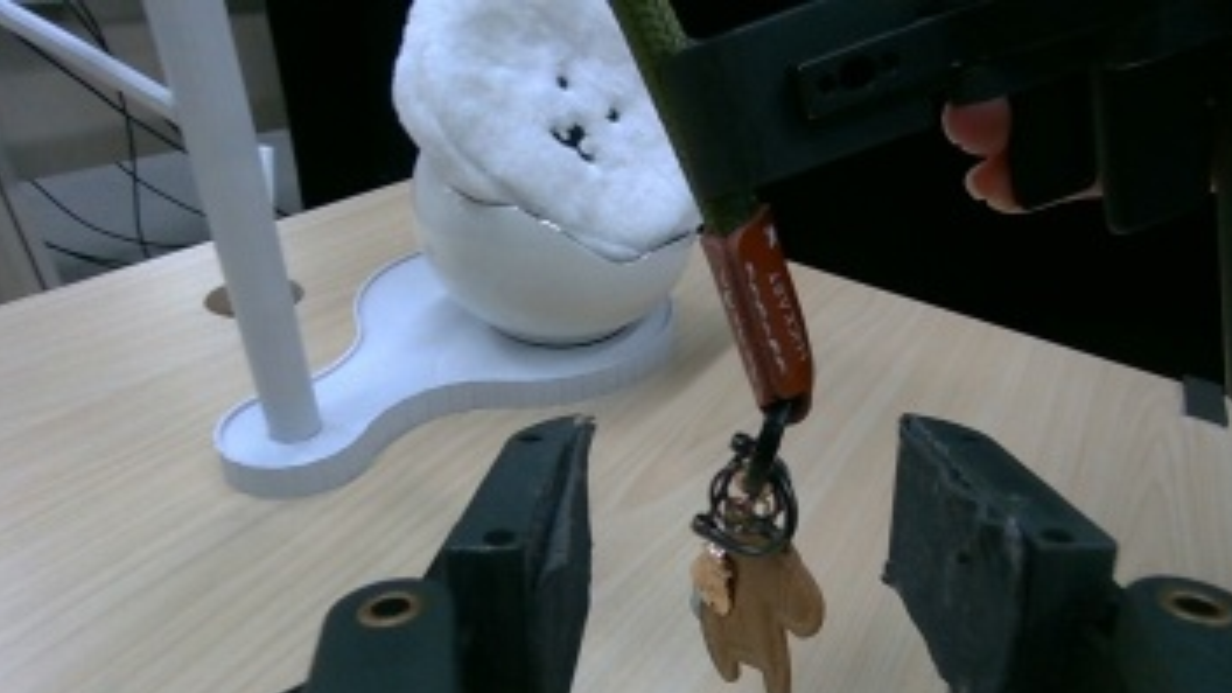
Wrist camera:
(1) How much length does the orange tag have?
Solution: Roughly 3.7 centimetres
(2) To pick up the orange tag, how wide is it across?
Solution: Roughly 1.3 centimetres
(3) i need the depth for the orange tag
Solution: Roughly 13.5 centimetres
